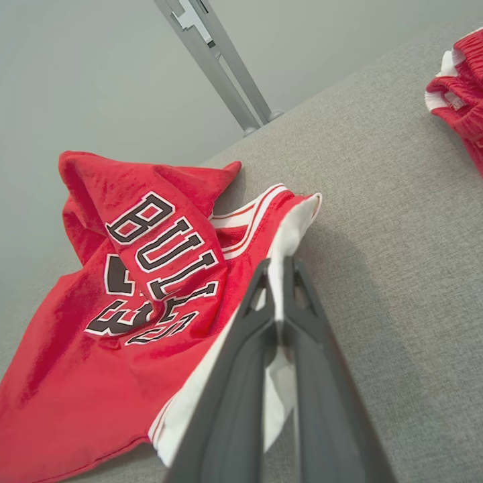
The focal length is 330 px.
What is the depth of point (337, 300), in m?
0.216
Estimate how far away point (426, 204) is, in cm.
22.5
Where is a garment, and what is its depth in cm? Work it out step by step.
Position in the image: (132, 316)
Edges: (108, 459), (193, 167)
Apparent size = √((193 − 108)² + (459 − 167)²) = 304 px
Physical size ≈ 24.0 cm
Distance = focal length × physical size ÷ apparent size = 330 × 24.0 ÷ 304 = 26.1 cm
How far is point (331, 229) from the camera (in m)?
0.253
